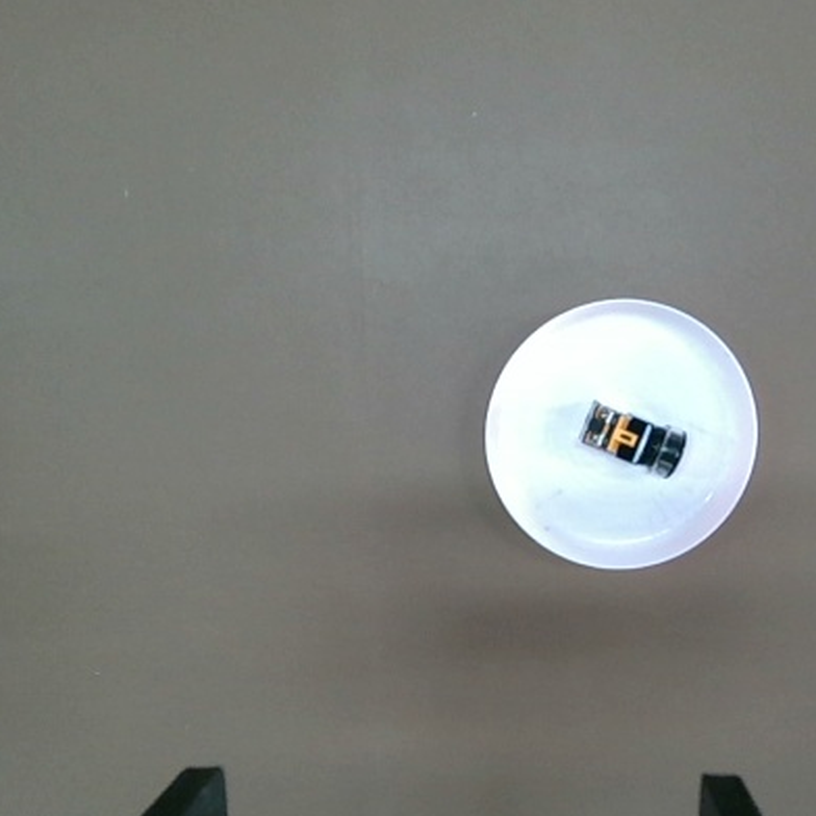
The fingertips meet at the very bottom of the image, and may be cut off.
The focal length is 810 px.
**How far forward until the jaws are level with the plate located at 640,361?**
409 mm

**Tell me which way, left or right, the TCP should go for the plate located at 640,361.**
Right

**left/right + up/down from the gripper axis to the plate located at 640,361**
95 mm to the right, 110 mm up

